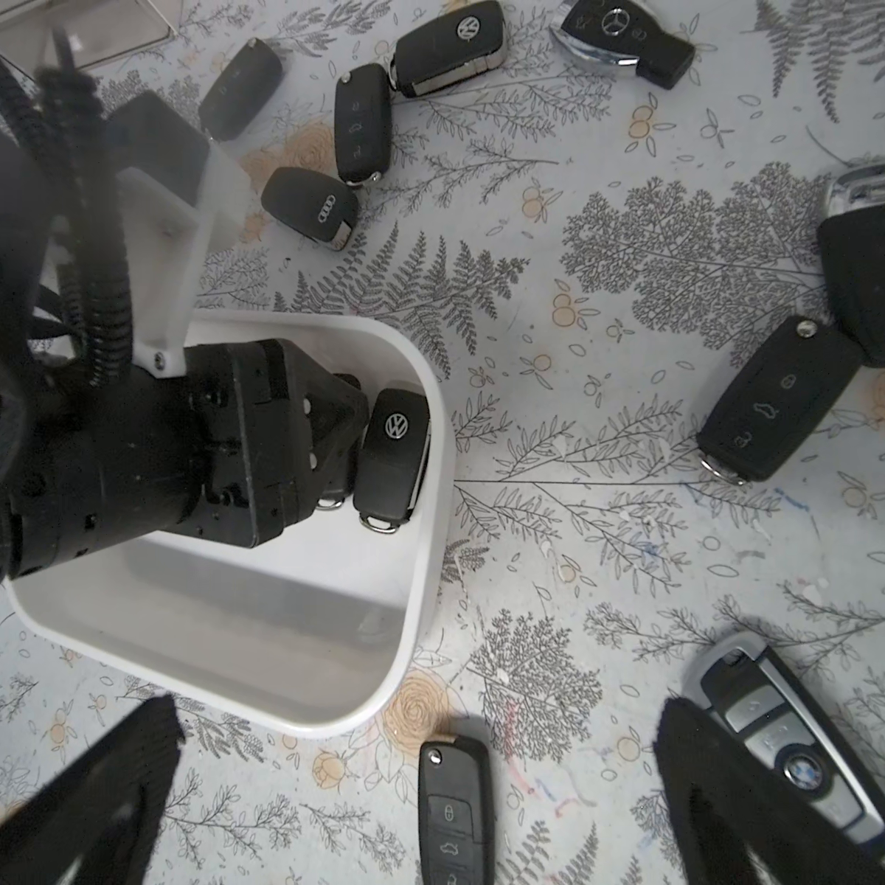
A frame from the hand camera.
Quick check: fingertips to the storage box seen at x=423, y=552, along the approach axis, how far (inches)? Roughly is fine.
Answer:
4 in or so.
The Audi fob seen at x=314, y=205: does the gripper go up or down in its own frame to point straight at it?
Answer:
It's up.
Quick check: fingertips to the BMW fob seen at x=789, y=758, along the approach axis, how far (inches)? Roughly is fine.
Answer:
2 in or so.
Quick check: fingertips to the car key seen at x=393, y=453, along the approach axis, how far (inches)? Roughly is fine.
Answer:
6 in or so.
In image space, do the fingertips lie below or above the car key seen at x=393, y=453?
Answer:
The fingertips appear below the car key seen at x=393, y=453 in the 2D image.
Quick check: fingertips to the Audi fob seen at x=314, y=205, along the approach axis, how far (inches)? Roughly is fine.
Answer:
10 in or so.
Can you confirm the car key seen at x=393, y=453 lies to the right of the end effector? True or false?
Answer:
False.
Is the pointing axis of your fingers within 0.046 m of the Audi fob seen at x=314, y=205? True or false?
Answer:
False.
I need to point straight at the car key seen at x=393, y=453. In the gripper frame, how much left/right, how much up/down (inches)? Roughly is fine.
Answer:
Go 1 in to the left and 1 in down.
